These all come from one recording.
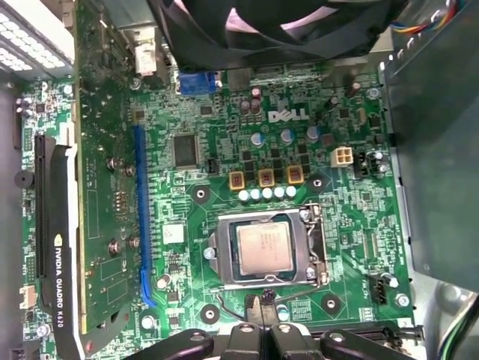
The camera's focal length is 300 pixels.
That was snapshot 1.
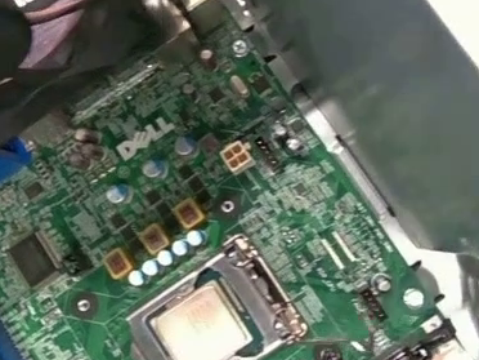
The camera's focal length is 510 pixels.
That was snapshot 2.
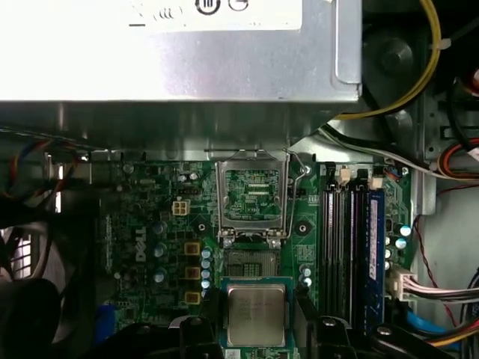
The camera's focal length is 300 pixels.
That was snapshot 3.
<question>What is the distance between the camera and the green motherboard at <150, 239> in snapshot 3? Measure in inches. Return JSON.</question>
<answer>{"value_in": 8.8}</answer>
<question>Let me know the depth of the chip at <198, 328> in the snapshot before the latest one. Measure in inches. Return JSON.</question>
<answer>{"value_in": 8.4}</answer>
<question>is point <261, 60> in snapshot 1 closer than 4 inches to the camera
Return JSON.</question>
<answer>{"value": false}</answer>
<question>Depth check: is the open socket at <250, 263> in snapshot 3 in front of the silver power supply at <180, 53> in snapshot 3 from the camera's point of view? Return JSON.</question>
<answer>{"value": false}</answer>
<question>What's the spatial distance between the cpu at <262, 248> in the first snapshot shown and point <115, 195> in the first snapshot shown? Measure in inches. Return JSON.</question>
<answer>{"value_in": 3.6}</answer>
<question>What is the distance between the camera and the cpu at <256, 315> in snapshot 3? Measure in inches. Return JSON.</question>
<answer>{"value_in": 5.9}</answer>
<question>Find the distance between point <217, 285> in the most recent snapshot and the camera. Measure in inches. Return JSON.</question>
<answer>{"value_in": 8.7}</answer>
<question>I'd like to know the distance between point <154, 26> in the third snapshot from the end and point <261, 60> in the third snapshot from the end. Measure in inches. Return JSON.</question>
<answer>{"value_in": 2.6}</answer>
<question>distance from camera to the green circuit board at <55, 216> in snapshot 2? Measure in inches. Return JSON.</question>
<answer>{"value_in": 9.1}</answer>
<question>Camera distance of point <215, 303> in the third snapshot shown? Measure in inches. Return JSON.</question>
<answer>{"value_in": 5.4}</answer>
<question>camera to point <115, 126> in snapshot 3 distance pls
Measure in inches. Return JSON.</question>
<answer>{"value_in": 4.8}</answer>
